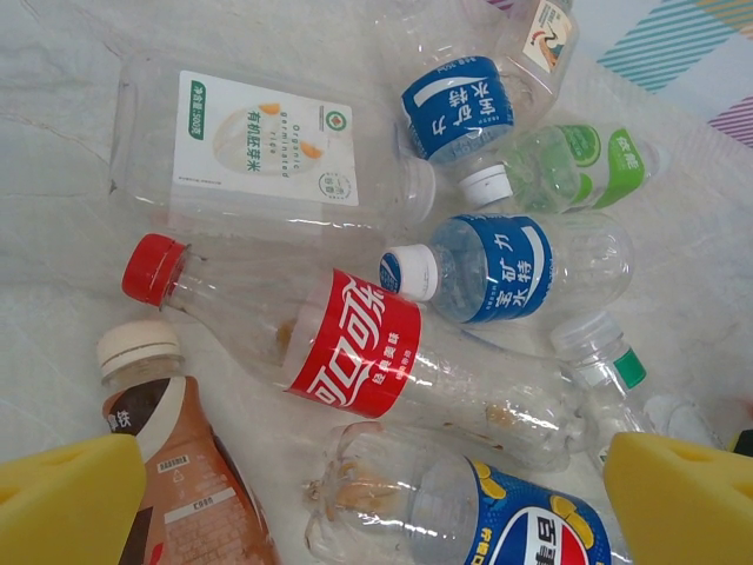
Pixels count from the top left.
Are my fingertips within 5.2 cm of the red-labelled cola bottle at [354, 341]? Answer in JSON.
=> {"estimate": false}
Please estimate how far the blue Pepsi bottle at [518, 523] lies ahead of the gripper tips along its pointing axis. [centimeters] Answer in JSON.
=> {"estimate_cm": 6.7}
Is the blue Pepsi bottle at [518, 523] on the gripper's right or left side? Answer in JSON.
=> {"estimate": "right"}
